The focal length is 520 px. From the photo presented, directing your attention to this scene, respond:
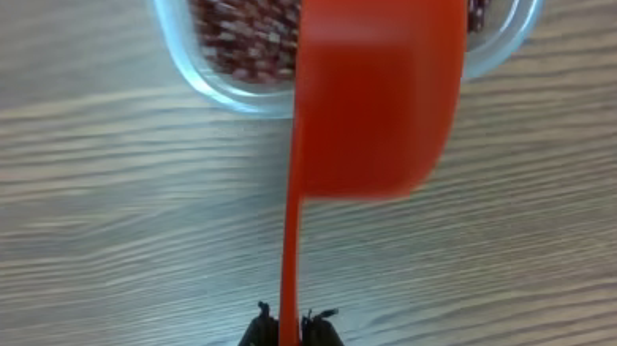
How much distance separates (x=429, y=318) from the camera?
1.081 feet

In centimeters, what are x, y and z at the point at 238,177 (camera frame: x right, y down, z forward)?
(-4.1, 0.3, 29.9)

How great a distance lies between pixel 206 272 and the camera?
0.313 metres

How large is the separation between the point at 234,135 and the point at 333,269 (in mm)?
102

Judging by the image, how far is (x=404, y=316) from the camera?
328 mm

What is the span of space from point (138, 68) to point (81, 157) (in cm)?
6.1

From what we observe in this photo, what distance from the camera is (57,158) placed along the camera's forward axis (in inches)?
11.43

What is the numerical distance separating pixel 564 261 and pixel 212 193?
0.728 feet

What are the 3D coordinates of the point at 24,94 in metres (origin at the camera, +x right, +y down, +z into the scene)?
(-0.157, -0.044, 0.280)

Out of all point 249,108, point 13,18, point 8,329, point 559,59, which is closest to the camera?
point 249,108

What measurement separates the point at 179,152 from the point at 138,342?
0.126 meters

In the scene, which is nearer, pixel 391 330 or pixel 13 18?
pixel 13 18

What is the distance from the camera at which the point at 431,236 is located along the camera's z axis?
31.5cm

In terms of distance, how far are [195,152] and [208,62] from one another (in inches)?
3.00

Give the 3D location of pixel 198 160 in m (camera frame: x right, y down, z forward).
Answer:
(-0.063, -0.007, 0.295)

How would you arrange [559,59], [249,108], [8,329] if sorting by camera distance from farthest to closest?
[8,329]
[559,59]
[249,108]

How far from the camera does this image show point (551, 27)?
0.937 feet

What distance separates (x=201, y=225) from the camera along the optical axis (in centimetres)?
30.5

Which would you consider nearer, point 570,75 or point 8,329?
point 570,75

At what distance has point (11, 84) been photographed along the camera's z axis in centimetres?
27.8

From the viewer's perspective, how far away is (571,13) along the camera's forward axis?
11.19 inches

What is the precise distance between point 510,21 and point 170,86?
0.177 meters

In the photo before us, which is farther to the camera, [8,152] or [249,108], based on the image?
[8,152]
